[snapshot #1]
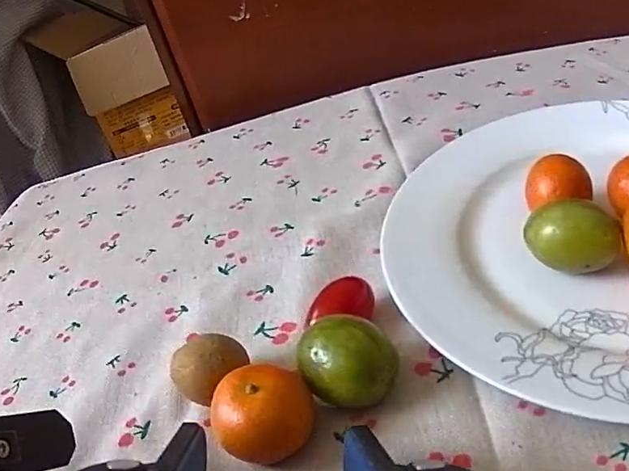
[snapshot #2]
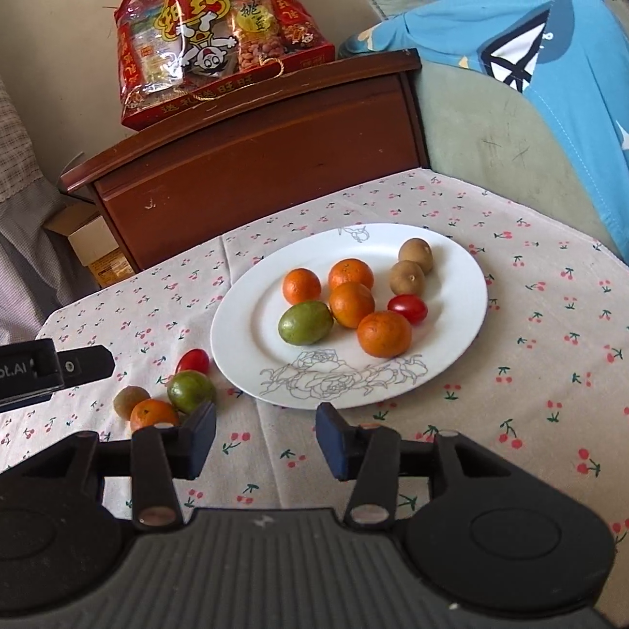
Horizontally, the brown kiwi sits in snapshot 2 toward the right.
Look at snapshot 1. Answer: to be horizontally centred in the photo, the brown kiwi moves right.
